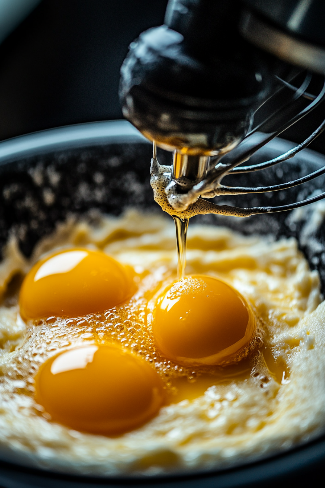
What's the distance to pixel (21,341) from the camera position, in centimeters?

26 cm

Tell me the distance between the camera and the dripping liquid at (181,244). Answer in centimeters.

25 cm

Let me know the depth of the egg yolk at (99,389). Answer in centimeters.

22 cm

